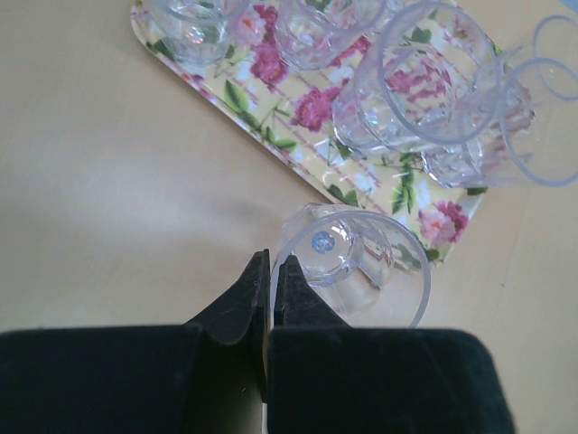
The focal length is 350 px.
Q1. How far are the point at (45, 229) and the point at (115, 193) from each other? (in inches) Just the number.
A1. 1.8

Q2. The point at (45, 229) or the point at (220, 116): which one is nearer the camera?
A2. point at (45, 229)

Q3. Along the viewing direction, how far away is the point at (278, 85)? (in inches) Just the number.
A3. 10.5

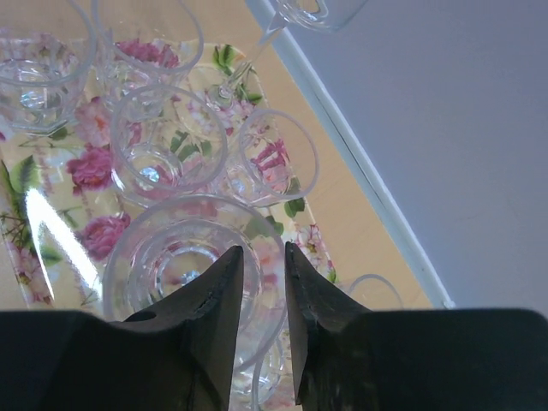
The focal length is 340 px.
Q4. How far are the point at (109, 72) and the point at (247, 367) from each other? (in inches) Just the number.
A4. 9.3

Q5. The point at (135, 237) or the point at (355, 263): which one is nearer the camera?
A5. point at (135, 237)

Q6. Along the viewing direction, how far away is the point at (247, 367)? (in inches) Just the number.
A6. 9.4

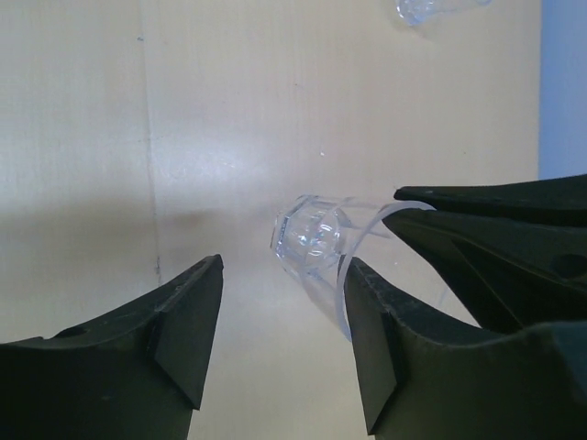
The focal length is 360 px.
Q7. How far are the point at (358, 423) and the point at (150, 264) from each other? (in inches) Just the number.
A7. 10.1

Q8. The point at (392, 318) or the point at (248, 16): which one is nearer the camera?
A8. point at (392, 318)

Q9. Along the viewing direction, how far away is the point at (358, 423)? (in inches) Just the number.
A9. 13.6

